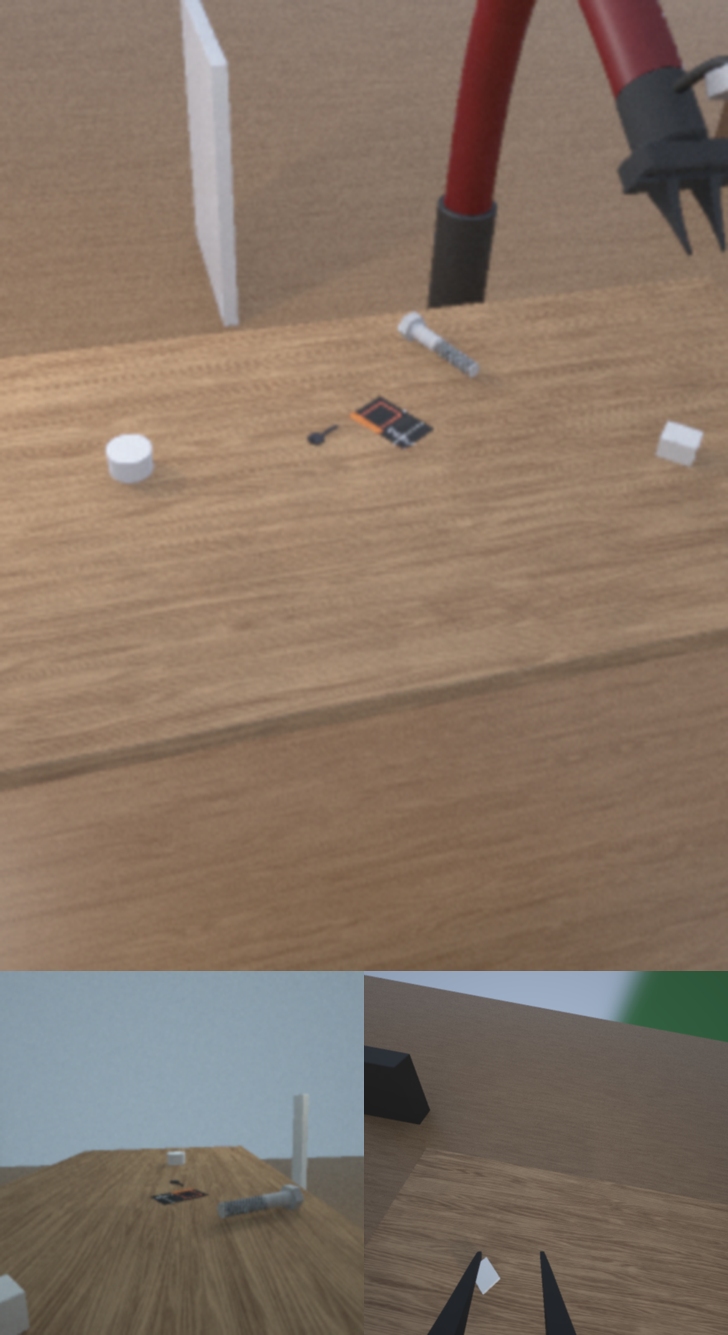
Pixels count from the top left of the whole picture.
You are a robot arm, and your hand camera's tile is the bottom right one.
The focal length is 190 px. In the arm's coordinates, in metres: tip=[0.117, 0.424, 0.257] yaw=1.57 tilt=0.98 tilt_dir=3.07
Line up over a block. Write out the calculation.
Block: at (486, 1276)
Where the gripper would land if it went straight down: (504, 1282)
Offset right in the picture ~ -0.030 m
Offset up in the picture ~ 0.007 m
Picture right, in the arm's axes = (cos(yaw), sin(yaw)) = (cos(1.57), sin(1.57)) = (0.001, 1.000)
Picture up, in the arm's axes = (-sin(yaw), cos(yaw)) = (-1.000, 0.001)
Move = offset right * picture right + offset up * picture up = -0.030 * (0.001, 1.000) + 0.007 * (-1.000, 0.001) = (-0.007, -0.030) m
New position = tip + move = (0.117, 0.424) + (-0.007, -0.030) = (0.110, 0.394) m
Length of the move = sqrt((-0.007)**2 + (-0.030)**2) = 0.031 m
Lined up already (within 0.02 m)? 0.031 >= 0.02, so no
